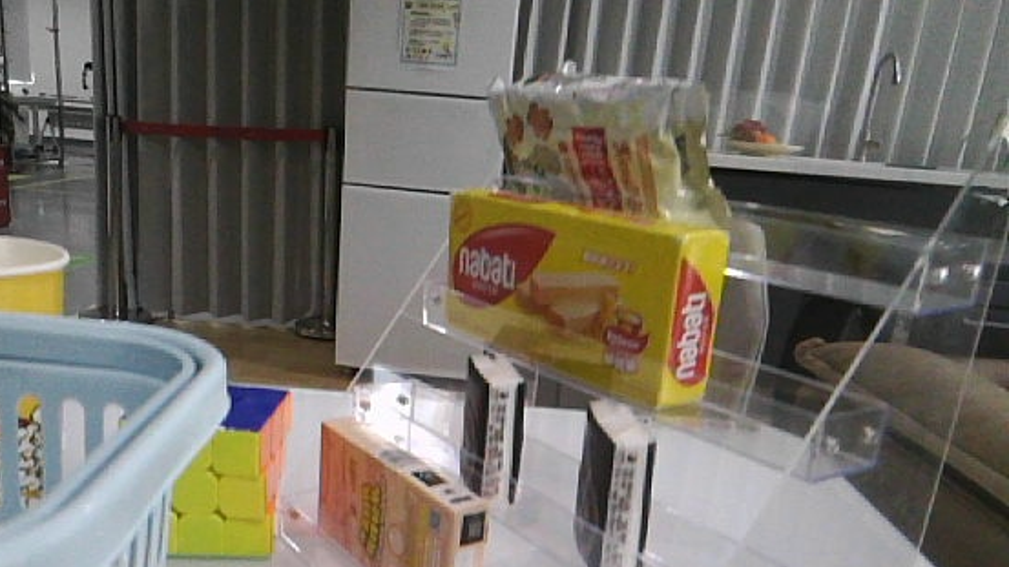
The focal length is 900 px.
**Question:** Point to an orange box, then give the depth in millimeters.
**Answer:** column 391, row 518, 531 mm

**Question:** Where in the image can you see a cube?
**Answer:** column 228, row 476

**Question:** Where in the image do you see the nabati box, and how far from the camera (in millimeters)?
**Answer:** column 581, row 292, 503 mm

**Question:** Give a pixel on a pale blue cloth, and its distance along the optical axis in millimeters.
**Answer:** This photo doesn't show any pale blue cloth.

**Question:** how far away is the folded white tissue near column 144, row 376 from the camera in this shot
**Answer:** I can't find the folded white tissue in this picture.

